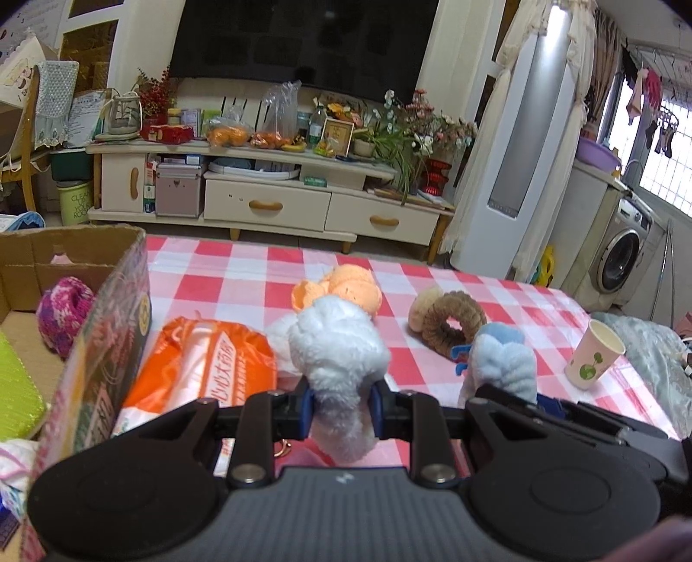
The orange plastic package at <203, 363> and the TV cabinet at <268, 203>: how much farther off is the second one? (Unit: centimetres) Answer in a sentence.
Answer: I'd say 108.7 cm.
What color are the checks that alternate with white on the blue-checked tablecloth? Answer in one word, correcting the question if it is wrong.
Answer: Pink
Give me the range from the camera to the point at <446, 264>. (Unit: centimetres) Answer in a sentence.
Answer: The camera is 161.2 cm from the point at <446, 264>.
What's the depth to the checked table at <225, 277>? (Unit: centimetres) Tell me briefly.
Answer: Looks like 38.2 cm.
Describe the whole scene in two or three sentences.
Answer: A black gripper holds a fluffy white item above a table in a home. Other soft items, a plastic package, a paper cup and an open box are on the table. Behind it are a low cabinet with plants and household goods, a dark screen on the wall and a washing machine to the right.
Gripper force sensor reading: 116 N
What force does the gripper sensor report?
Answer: 116 N
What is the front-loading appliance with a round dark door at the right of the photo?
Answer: It is a washing machine.
